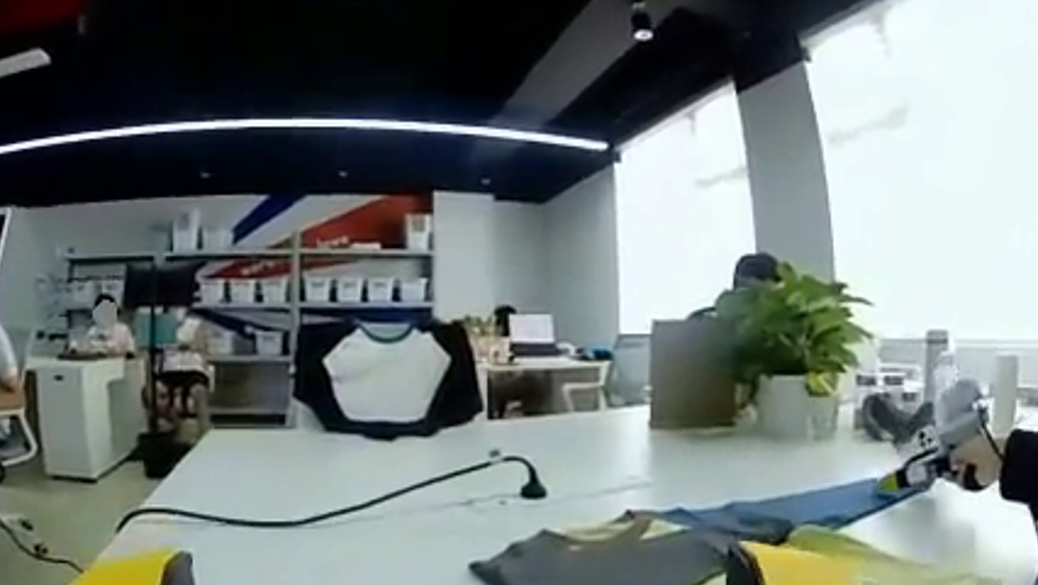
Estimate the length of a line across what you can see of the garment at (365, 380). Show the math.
Actual span ≈ 46.1 cm
Opposite edges: (296, 380), (476, 380)
Span in the image = 476 − 296 = 180 px
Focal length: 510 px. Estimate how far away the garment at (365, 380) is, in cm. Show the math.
Distance = focal length × actual span ÷ span in the image = 510 × 46.1 ÷ 180 = 130.6 cm
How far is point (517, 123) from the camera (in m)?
4.282
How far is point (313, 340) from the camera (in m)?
1.258
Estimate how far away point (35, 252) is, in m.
4.462
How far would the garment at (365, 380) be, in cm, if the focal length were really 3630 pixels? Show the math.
Distance = focal length × actual span ÷ span in the image = 3630 × 46.1 ÷ 180 = 929.7 cm
